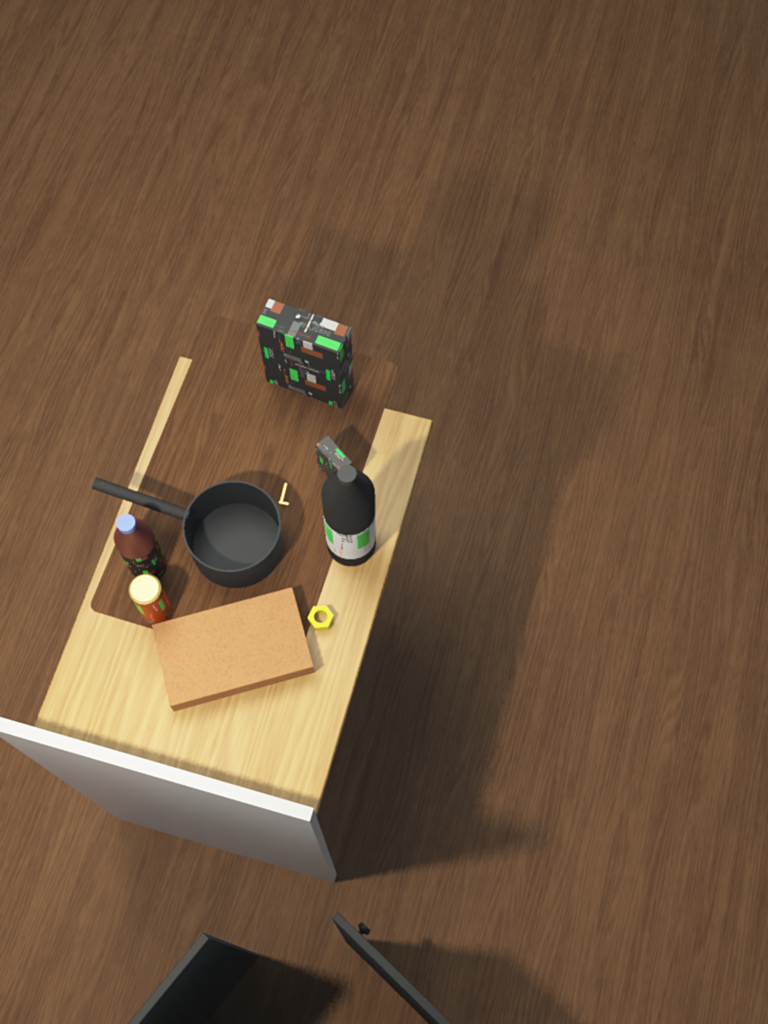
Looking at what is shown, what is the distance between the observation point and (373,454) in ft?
7.332

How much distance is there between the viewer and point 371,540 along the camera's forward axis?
2.085 metres

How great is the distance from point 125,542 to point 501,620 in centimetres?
125.0

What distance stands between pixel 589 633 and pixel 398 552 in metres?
0.518

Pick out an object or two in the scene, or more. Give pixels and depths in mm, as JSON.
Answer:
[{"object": "pot", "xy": [222, 529], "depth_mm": 2173}, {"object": "nut", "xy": [318, 611], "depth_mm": 2105}]

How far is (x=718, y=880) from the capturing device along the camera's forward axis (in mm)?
2751

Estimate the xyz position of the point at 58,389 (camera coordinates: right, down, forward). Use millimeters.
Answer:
(-874, -329, 3225)

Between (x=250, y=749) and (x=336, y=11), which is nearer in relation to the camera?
(x=250, y=749)

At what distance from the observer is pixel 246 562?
7.051 feet

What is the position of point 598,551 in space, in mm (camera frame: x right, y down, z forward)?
(545, 100, 3053)

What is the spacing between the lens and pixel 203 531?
217.1 centimetres

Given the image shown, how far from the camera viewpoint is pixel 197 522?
2161mm

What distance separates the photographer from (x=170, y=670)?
203.6 cm

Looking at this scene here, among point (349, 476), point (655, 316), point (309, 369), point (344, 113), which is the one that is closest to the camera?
point (349, 476)

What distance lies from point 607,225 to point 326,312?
84.7 centimetres

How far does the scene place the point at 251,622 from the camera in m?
2.068

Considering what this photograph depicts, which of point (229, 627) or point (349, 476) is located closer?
point (349, 476)

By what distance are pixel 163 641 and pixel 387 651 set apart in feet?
3.231
